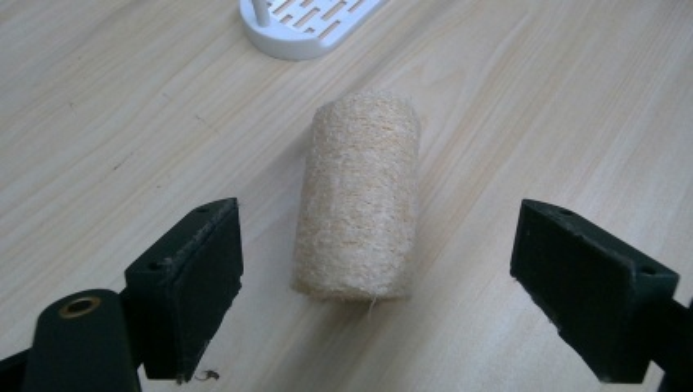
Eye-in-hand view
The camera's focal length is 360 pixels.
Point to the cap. I can't find the cap in this picture.
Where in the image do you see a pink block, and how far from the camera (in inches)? The camera can't see the pink block from here.
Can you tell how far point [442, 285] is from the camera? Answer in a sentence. It's 6.3 in away.
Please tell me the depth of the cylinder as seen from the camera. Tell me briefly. Estimated at 5.0 in.
